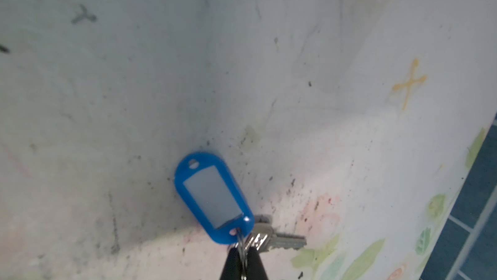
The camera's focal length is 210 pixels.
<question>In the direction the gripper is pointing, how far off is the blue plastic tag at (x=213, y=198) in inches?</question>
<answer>about 0.3 in</answer>
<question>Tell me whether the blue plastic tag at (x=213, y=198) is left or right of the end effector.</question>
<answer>left</answer>
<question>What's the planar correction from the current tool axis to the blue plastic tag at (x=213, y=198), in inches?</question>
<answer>left: 0.4 in, up: 1.0 in</answer>
